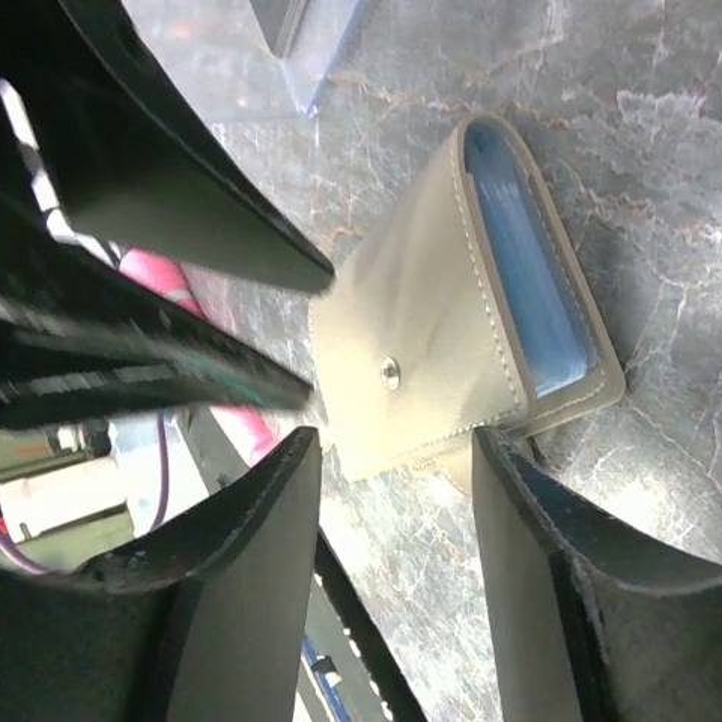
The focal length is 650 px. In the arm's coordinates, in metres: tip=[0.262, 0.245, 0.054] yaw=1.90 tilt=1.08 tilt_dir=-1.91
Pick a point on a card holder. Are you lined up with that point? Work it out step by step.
Card holder: pixel (459, 337)
Where the gripper would land if lowered vertically: (457, 421)
Offset right in the picture ≈ -0.002 m
Offset up in the picture ≈ 0.020 m
Picture right, in the arm's axes = (cos(yaw), sin(yaw)) = (cos(1.90), sin(1.90)) = (-0.323, 0.946)
Picture up, in the arm's axes = (-sin(yaw), cos(yaw)) = (-0.946, -0.323)
Move = offset right × picture right + offset up × picture up = -0.002 × (-0.323, 0.946) + 0.020 × (-0.946, -0.323) = (-0.018, -0.008) m
Goal = tip + move = (0.262, 0.245) + (-0.018, -0.008) = (0.244, 0.237) m
Length of the move = √((-0.018)² + (-0.008)²) = 0.01970 m
Lined up (within 0.02 m)? 0.01970 < 0.02, so yes
